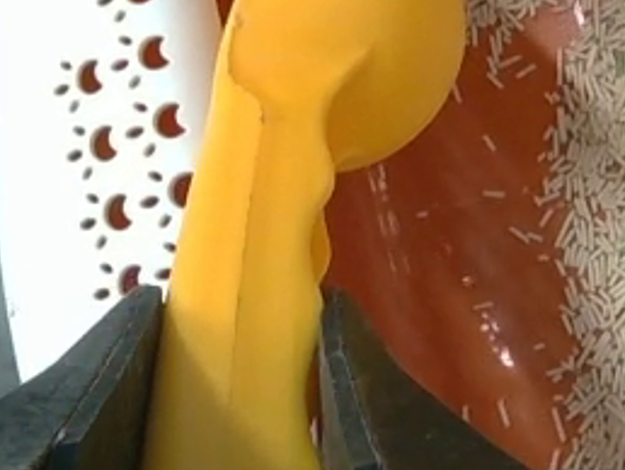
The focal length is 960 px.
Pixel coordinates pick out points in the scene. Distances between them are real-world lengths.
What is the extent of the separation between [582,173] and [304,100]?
117mm

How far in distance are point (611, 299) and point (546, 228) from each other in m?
0.025

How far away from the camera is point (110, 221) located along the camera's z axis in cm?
19.9

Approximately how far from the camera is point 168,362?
0.407ft

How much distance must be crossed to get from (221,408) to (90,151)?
3.92 inches

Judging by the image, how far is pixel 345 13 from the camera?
0.566 feet

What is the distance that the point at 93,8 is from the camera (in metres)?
0.206

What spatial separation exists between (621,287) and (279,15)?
126mm

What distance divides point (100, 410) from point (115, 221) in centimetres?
10.9

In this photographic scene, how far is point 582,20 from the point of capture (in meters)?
0.254

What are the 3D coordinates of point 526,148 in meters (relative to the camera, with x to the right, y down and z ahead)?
(0.058, -0.024, 0.261)

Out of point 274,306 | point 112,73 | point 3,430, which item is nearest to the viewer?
point 3,430

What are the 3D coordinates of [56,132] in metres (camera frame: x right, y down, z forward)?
(-0.056, -0.022, 0.204)

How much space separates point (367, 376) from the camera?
0.107 metres

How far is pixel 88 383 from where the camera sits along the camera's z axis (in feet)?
0.335

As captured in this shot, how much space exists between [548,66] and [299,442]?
170 millimetres

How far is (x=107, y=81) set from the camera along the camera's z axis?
20.2cm

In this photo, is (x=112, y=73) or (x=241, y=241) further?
(x=112, y=73)

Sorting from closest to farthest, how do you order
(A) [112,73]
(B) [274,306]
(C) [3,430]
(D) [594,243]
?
(C) [3,430]
(B) [274,306]
(A) [112,73]
(D) [594,243]

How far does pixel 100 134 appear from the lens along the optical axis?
0.662 feet

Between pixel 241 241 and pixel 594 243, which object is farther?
pixel 594 243

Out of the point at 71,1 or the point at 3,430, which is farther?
the point at 71,1

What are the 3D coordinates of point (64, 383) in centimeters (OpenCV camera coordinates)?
(-2.7, 1.6, 10.2)
